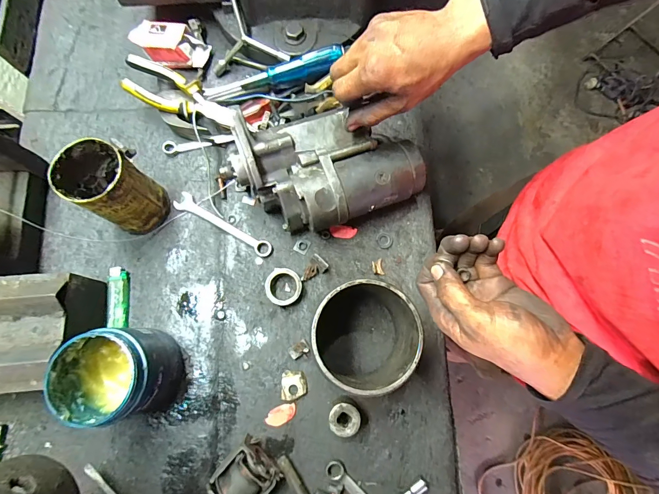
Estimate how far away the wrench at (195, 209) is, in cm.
46.0
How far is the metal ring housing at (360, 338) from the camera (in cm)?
38.3
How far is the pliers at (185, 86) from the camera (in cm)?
46.2
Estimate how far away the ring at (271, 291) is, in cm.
44.0
